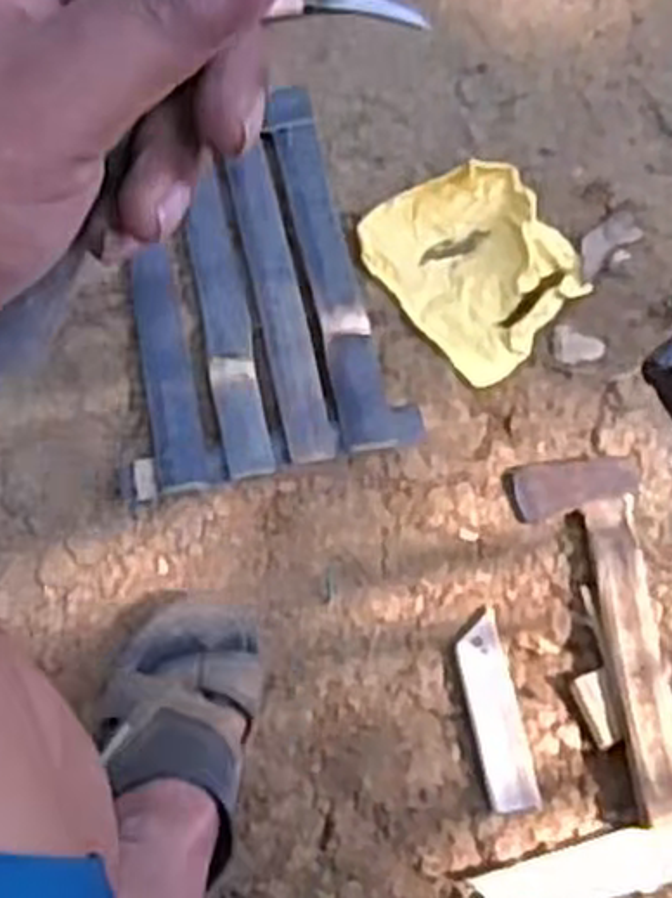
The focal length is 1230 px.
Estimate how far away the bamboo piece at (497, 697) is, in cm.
85.9
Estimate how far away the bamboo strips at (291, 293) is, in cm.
100.1
